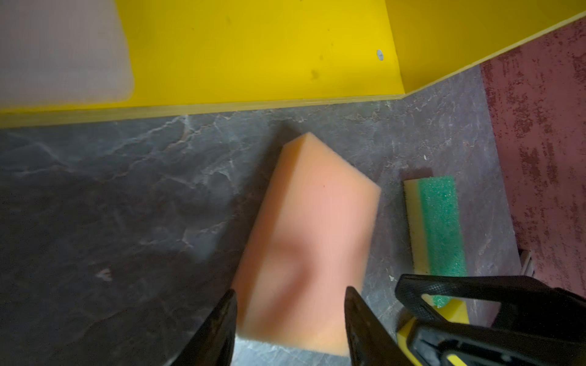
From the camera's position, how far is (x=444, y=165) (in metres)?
0.270

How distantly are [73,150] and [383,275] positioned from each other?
221 millimetres

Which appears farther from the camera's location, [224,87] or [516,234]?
[516,234]

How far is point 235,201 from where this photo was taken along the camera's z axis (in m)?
0.122

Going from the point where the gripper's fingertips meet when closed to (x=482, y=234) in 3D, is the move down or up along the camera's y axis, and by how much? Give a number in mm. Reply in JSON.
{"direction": "down", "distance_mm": 24}

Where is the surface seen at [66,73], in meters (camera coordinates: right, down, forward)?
(-0.069, -0.031, 0.063)

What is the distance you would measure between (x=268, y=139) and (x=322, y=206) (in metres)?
0.055

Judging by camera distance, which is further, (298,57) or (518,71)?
(518,71)

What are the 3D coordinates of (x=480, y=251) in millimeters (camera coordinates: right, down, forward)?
(281, 97, 306)

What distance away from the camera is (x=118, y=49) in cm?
6.8

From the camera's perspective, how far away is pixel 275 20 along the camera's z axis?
0.133 metres

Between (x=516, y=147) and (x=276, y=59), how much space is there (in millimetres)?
546

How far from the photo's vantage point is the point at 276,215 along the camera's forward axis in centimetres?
10.4

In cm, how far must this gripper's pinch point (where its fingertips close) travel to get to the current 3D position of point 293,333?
2.2

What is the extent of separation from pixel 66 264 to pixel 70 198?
25 mm

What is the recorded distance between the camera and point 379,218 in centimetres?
19.0

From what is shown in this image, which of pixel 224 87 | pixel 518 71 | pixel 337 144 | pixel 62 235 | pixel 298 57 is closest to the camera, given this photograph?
pixel 62 235

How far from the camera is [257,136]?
0.437 feet

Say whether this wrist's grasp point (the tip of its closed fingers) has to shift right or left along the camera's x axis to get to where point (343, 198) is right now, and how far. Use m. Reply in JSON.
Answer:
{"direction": "right", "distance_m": 0.033}

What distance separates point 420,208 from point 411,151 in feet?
0.208

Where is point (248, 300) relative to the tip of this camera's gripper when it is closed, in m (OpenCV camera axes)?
(-0.019, 0.000, 0.001)

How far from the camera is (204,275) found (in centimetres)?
10.9

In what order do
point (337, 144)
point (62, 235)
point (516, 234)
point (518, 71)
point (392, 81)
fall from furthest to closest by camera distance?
point (516, 234) → point (518, 71) → point (392, 81) → point (337, 144) → point (62, 235)

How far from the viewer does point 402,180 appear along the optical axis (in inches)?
8.46

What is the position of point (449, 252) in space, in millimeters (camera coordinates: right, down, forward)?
(164, 69, 214)
